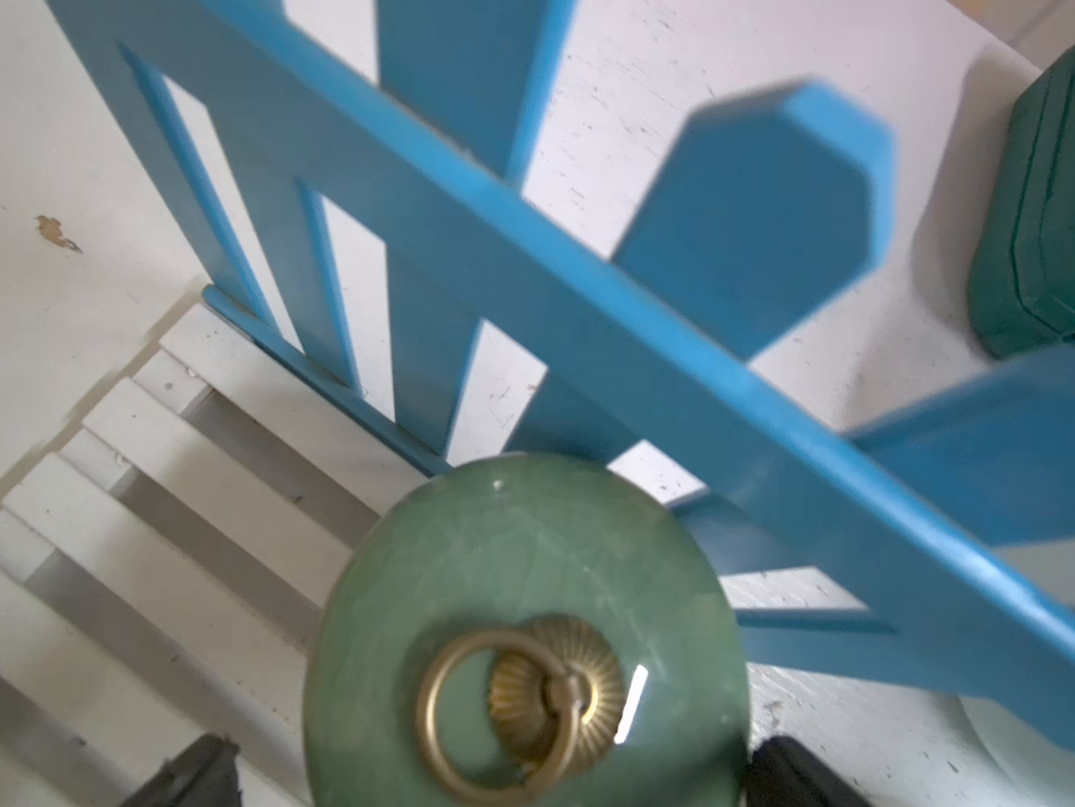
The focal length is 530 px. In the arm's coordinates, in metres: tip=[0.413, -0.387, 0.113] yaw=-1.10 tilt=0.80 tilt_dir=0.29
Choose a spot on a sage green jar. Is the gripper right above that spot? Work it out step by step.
Sage green jar: pixel (528, 538)
Spot straight below the gripper: (498, 761)
Gap right in the image ≈ 0.002 m
Gap up in the image ≈ 0.036 m
Image right, in the arm's axes = (cos(yaw), sin(yaw)) = (cos(-1.10), sin(-1.10)) = (0.454, -0.891)
Image up, in the arm's axes = (-sin(yaw), cos(yaw)) = (0.891, 0.454)
Move = gap right × image right + gap up × image up = 0.002 × (0.454, -0.891) + 0.036 × (0.891, 0.454) = (0.033, 0.015) m
New position = tip + move = (0.413, -0.387) + (0.033, 0.015) = (0.446, -0.372) m
Distance to move = √(0.033² + 0.015²) = 0.036 m
Lined up (within 0.02 m)? 0.036 ≥ 0.02, so no
